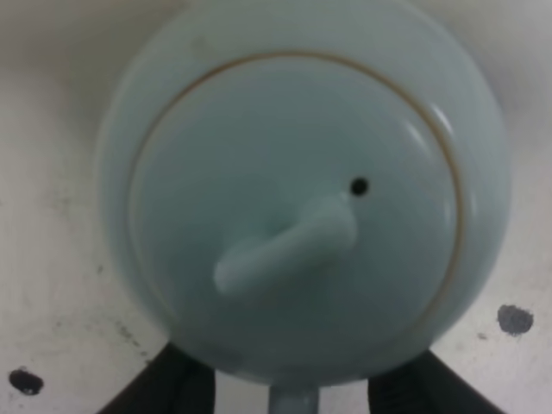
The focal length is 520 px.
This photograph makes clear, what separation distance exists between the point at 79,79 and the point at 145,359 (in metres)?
0.088

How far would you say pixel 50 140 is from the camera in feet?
0.495

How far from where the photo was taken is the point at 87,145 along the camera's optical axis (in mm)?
150

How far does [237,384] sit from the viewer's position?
0.169m

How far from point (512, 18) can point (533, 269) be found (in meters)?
0.069

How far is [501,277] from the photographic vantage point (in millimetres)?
151

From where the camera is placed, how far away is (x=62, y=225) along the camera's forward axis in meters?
0.158

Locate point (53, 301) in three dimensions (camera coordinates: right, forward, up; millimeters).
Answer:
(-71, 166, -28)

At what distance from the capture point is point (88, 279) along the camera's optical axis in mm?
162

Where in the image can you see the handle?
(292, 402)

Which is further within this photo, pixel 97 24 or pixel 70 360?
pixel 70 360

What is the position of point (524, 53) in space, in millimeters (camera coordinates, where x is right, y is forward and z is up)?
(62, 134, 40)

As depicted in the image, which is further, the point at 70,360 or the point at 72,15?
the point at 70,360

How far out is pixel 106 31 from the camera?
0.463 feet

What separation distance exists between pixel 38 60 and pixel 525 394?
173 millimetres

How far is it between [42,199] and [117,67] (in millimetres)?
46

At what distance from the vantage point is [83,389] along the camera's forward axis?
17.5 cm

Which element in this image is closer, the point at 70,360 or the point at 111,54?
the point at 111,54
